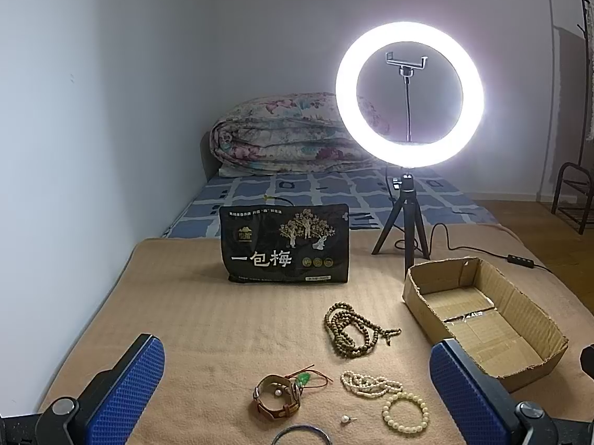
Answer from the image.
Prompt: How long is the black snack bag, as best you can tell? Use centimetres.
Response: 23.1 cm

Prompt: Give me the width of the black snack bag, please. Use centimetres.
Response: 14.0 cm

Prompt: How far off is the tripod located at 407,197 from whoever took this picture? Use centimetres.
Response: 56.6 cm

